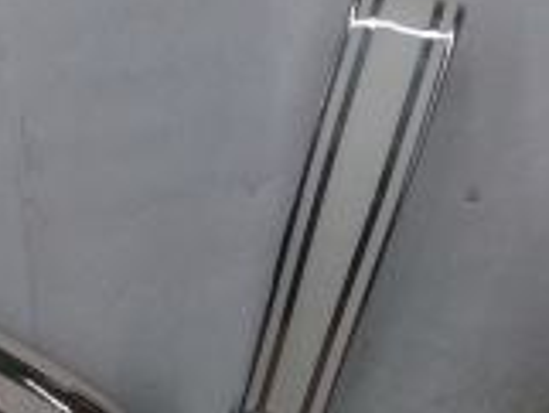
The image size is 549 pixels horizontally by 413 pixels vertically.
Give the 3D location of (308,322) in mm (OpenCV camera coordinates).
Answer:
(5, 18, 116)

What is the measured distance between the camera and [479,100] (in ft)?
0.423

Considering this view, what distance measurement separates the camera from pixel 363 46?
11.4 cm

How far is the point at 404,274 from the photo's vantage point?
0.420ft

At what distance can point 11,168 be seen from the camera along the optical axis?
13.5 cm

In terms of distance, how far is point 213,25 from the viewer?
0.439 ft

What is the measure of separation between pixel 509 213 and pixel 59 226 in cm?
8.0

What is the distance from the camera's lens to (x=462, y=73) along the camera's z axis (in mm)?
129

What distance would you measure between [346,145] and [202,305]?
40mm

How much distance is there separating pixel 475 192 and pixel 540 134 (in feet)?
0.048

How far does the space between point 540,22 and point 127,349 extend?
9.2 cm

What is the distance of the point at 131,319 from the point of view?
0.432 feet

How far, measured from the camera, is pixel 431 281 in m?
0.128

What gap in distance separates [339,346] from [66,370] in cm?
5.1

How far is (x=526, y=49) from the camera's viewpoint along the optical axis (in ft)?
0.423

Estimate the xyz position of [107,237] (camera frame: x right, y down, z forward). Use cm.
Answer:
(-3.0, 0.6, 13.3)

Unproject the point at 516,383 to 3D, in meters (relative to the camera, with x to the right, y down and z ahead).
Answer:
(0.041, 0.030, 0.126)
